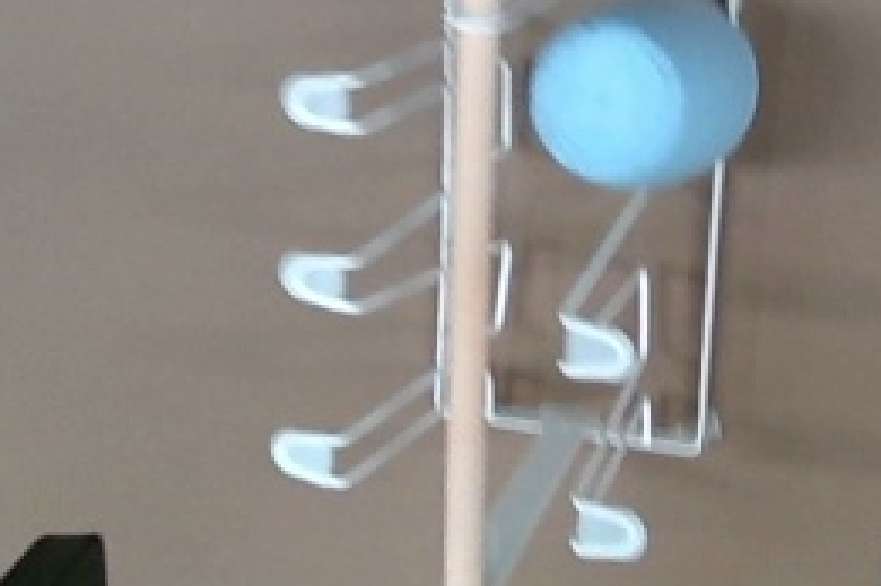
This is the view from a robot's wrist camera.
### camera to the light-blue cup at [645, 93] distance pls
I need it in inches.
~17.1 inches

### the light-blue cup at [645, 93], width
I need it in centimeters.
~6.3 centimeters

